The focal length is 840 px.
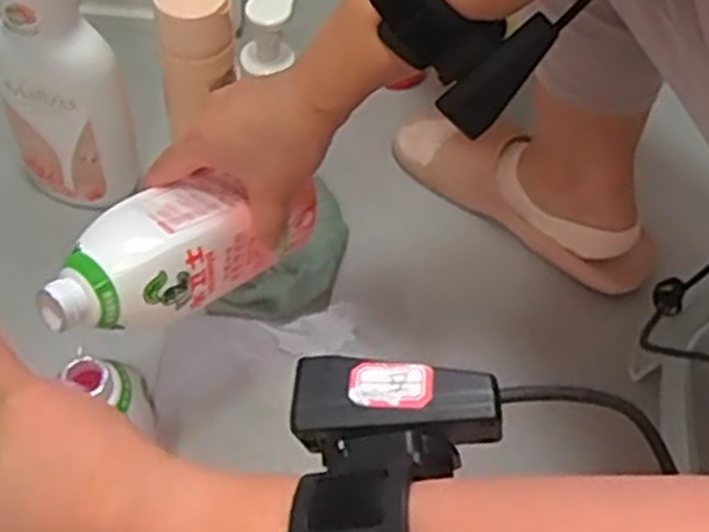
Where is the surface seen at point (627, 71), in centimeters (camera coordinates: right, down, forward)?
(18.9, -13.6, 58.7)

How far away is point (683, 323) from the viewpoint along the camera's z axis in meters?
0.641

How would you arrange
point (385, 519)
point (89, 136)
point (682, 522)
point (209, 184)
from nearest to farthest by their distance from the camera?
point (682, 522)
point (385, 519)
point (209, 184)
point (89, 136)

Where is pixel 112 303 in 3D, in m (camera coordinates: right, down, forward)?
(-0.130, 0.020, 0.444)

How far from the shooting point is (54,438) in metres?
0.279

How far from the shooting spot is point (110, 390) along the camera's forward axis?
465 mm

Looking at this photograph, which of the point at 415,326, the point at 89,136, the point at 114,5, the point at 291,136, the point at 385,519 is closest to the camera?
the point at 385,519

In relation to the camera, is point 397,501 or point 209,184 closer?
point 397,501

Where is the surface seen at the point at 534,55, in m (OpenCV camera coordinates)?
(0.091, -0.106, 0.422)

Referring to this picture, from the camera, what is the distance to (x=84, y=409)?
28.9 cm

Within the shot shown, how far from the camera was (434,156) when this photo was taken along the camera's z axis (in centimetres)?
76.3

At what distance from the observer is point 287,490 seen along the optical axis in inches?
10.16

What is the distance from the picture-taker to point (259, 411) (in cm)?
67.4

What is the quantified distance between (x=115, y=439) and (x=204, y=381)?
400 millimetres

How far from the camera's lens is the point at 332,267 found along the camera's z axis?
2.299 ft

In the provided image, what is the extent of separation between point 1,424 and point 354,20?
251 millimetres

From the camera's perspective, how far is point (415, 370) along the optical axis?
0.946ft

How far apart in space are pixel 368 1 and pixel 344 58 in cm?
3.1

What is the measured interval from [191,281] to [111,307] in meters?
0.048

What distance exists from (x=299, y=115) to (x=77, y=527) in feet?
0.800

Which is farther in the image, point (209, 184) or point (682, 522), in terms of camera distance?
point (209, 184)

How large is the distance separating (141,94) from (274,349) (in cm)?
25.9

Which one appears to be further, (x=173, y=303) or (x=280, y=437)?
(x=280, y=437)
